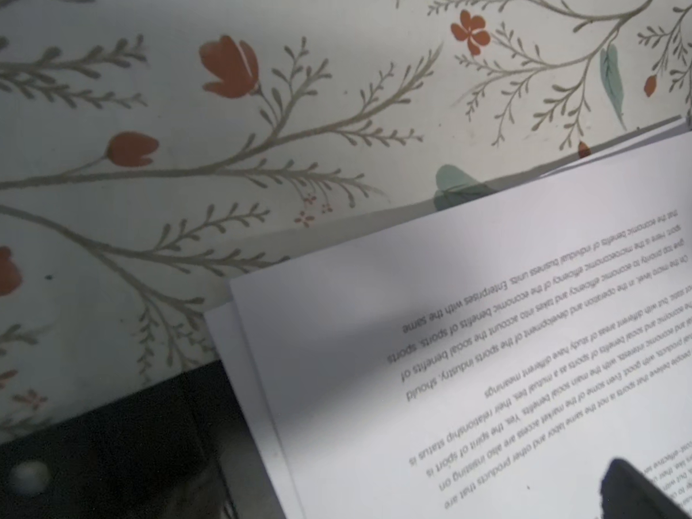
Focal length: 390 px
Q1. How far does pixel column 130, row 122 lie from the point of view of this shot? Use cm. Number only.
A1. 10.9

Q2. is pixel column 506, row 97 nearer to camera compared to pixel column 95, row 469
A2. no

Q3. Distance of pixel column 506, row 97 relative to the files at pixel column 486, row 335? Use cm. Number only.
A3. 8.2

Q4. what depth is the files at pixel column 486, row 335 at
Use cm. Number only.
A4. 13.2

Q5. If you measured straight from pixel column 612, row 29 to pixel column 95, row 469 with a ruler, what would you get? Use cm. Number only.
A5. 22.4

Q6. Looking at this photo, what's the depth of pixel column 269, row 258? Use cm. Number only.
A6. 11.7

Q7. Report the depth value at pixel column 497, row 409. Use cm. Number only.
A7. 13.2

